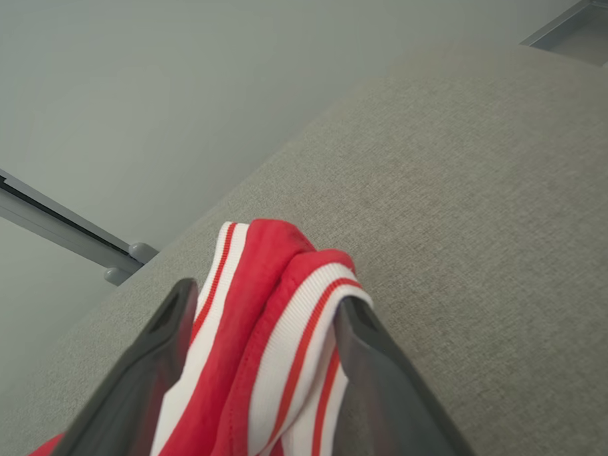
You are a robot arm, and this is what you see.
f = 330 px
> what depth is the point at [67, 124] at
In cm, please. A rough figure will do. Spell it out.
forty-four centimetres
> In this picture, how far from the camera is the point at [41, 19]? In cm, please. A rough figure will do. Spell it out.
thirty-six centimetres
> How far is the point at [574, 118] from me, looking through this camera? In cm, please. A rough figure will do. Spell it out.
twenty centimetres
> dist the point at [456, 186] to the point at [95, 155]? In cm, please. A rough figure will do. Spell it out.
forty-nine centimetres
